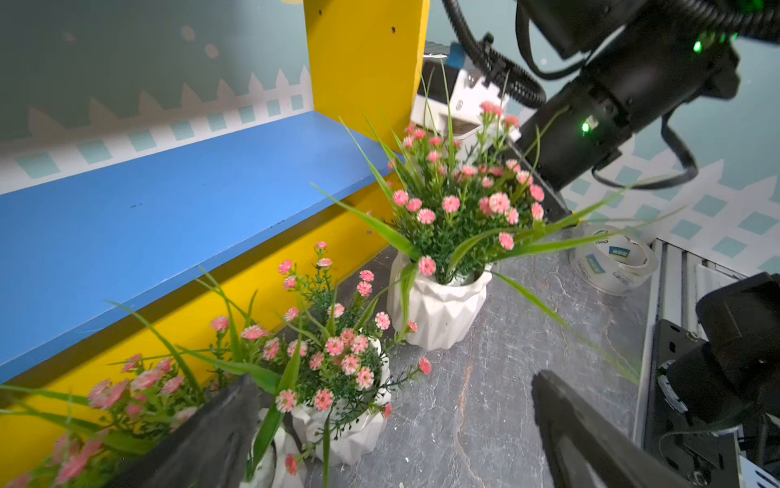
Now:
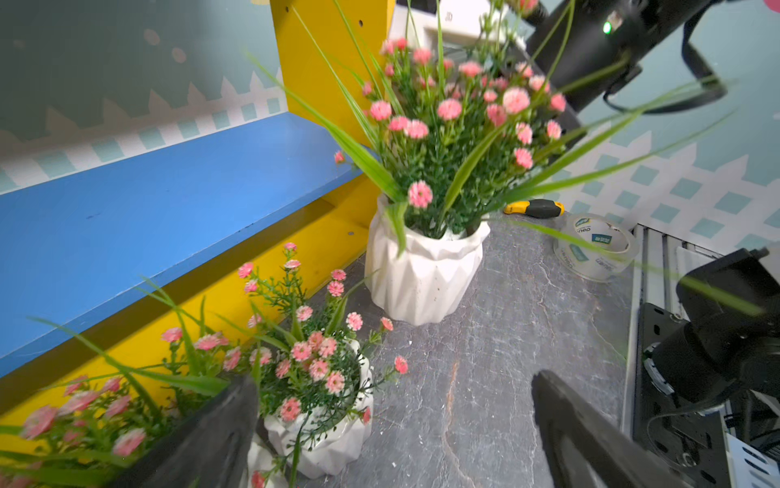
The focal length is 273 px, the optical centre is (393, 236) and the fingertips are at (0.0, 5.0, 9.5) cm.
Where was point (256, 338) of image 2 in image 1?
[293, 329]
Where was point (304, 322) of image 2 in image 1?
[337, 318]
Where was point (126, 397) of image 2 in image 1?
[177, 378]
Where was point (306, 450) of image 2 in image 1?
[333, 438]
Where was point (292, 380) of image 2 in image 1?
[323, 373]
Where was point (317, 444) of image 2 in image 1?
[342, 434]
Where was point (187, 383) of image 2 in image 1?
[231, 368]
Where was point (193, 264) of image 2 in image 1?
[232, 255]
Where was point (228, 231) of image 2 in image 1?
[262, 227]
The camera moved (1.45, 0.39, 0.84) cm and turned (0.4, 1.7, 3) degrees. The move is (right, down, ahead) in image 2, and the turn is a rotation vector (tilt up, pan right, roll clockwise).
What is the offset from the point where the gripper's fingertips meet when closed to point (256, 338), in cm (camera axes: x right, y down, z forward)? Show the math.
Match in image 1: (293, 329)
Lens distortion: small
Without the rotation = (293, 329) rotated by (-0.4, -1.7, -3) degrees = (289, 338)
Disparity in x = 289 - 256 = 33 px
Pixels from centre = 289 - 393 = -104 px
Depth = (focal length × move right - pixels from centre × move ahead) / disparity = (273 × 1.45 - (-104) × 0.84) / 33 = (395.85 - (-87.36)) / 33 = 483.21 / 33 = 14.6 cm
Right of the camera ≈ -7.4 cm
Down from the camera ≈ 5.1 cm
Offset = (right, down, depth) - fingertips = (-7.4, 5.1, 14.6) - (0.0, 5.0, 9.5) = (-7.4, 0.1, 5.1) cm
Would the fingertips close on that exact spot? no
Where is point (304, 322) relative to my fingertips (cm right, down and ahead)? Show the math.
Match in image 1: (337, 318)
Lens distortion: small
Without the rotation = (337, 318) rotated by (-0.4, -1.7, -3) degrees = (333, 324)
Disparity in x = 333 - 304 = 29 px
Pixels from centre = 333 - 393 = -60 px
Depth = (focal length × move right - pixels from centre × move ahead) / disparity = (273 × 1.45 - (-60) × 0.84) / 29 = (395.85 - (-50.4)) / 29 = 446.25 / 29 = 15.4 cm
Right of the camera ≈ -5.0 cm
Down from the camera ≈ 4.5 cm
Offset = (right, down, depth) - fingertips = (-5.0, 4.5, 15.4) - (0.0, 5.0, 9.5) = (-5.0, -0.5, 5.9) cm
Would the fingertips close on that exact spot? no
